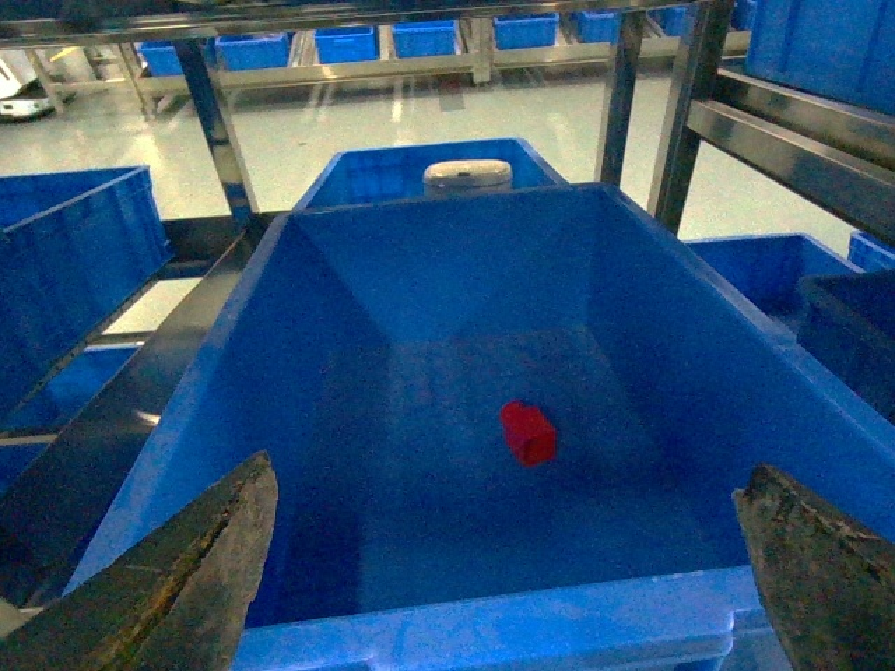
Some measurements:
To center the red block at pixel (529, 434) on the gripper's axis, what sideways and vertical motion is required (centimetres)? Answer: right 4.6 cm, down 23.3 cm
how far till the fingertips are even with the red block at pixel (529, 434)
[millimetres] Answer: 300 mm
